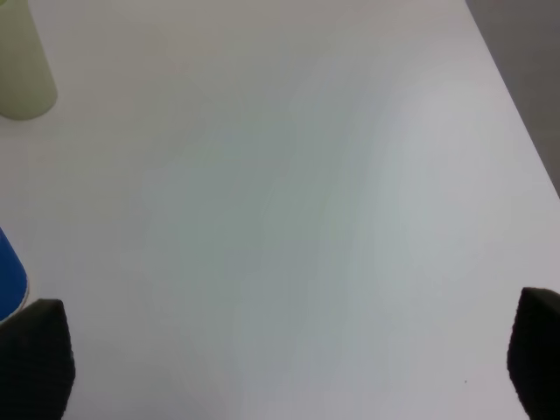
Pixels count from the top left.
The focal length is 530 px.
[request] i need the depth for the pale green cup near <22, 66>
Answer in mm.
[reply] 401 millimetres.
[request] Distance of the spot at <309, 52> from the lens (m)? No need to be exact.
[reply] 0.51 metres.
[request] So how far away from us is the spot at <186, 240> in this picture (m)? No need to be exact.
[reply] 0.38 metres.
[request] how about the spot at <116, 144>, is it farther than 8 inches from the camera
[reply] Yes.
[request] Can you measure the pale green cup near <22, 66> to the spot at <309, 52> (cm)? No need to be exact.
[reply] 25 centimetres.
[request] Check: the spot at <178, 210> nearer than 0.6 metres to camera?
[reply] Yes.
